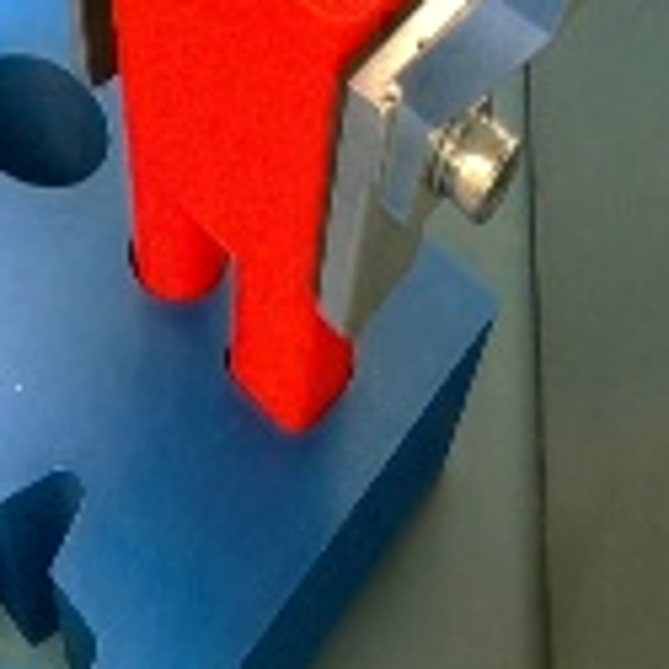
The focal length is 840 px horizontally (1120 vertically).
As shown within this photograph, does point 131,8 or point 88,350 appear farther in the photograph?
point 88,350

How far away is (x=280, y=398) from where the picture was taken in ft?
0.536

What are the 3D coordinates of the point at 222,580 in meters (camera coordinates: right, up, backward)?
(-0.020, -0.033, -0.150)

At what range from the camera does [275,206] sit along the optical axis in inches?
5.15

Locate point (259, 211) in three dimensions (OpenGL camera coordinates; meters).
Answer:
(-0.012, 0.015, -0.135)

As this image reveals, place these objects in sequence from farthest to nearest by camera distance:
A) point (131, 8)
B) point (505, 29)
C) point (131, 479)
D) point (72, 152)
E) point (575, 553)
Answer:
point (72, 152) > point (575, 553) > point (131, 479) > point (131, 8) > point (505, 29)

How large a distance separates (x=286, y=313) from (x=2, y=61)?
0.116 m

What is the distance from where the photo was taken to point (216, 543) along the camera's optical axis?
0.153 metres

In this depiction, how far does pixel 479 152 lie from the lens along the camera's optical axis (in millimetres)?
109

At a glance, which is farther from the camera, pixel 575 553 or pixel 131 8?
pixel 575 553

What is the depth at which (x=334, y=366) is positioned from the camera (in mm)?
163

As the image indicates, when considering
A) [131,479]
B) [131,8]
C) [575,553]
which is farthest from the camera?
[575,553]

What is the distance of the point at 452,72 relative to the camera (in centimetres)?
10.5

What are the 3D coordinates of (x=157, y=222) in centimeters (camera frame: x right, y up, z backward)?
(-3.5, 1.7, -16.4)

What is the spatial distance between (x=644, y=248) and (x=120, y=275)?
0.138 meters

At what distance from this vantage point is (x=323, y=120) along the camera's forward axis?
0.114m

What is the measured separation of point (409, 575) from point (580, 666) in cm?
4.1

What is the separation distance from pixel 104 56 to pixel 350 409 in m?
0.072

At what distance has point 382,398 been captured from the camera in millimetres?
176

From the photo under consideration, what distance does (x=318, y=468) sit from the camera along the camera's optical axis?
16.5 cm

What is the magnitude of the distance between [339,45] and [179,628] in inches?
3.17

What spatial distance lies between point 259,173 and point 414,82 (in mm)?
32

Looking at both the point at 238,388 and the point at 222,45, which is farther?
the point at 238,388
